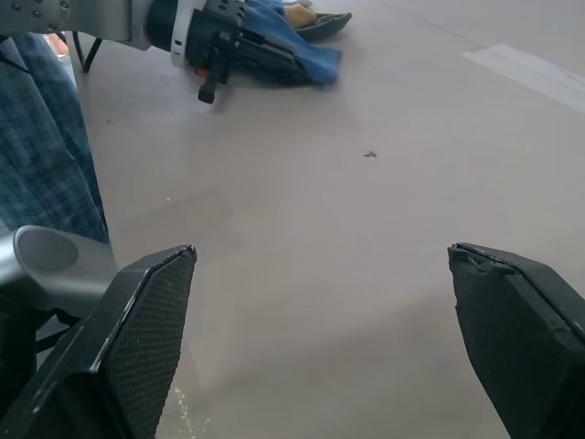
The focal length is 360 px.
front-most of the spot at pixel 368,347, the spot at pixel 564,356 = The spot at pixel 564,356
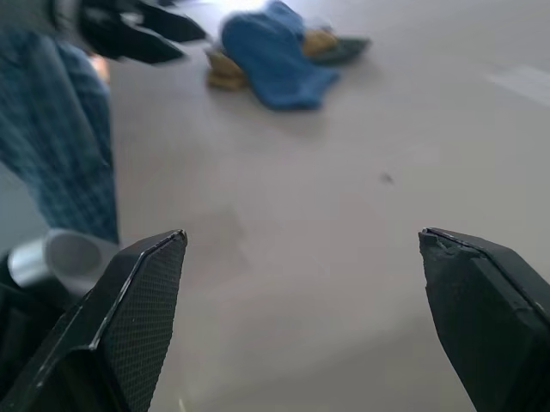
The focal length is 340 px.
front-most of the spot at pixel 244,252, the spot at pixel 322,26 = The spot at pixel 244,252
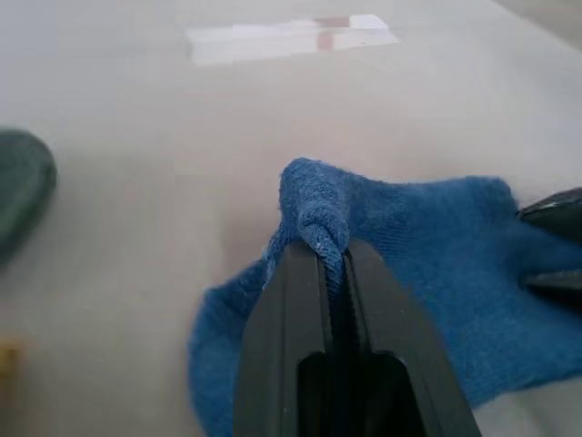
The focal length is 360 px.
front-most of the spot at pixel 331,242, the spot at pixel 492,286 = The spot at pixel 331,242
